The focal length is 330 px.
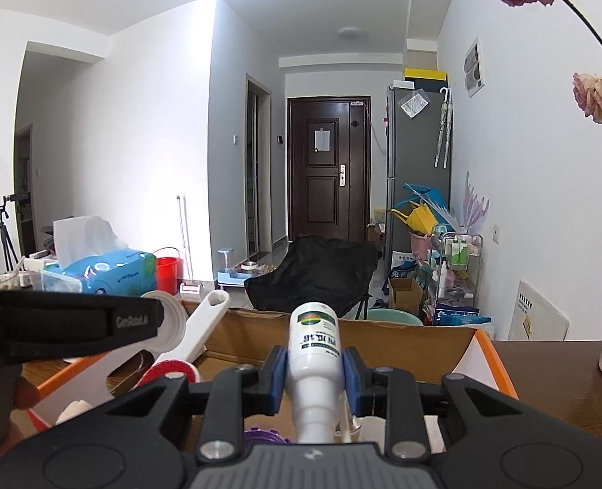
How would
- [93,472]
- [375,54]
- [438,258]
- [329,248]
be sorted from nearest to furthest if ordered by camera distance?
[93,472]
[329,248]
[438,258]
[375,54]

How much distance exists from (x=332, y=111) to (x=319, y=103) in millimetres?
225

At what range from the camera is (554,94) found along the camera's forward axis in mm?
783

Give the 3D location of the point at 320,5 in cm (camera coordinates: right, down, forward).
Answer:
(16.2, -236.8, 258.2)

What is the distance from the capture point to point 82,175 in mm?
2871

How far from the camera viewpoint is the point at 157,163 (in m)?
2.630

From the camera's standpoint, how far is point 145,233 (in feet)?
9.153

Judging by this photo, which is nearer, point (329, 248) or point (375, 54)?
point (329, 248)

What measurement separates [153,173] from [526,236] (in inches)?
109.22

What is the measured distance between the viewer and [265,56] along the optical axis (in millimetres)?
3591

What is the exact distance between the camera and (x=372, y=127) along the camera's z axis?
4.188 meters

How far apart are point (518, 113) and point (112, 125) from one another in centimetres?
324.0

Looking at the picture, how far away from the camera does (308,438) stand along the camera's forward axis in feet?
0.315

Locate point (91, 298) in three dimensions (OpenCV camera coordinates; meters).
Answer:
(-0.065, 0.015, 0.085)

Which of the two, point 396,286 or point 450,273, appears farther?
point 396,286

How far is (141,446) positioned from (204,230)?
8.953 feet

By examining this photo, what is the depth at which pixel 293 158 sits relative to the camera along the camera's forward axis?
14.974ft

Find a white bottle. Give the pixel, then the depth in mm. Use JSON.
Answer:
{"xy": [315, 347], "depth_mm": 132}
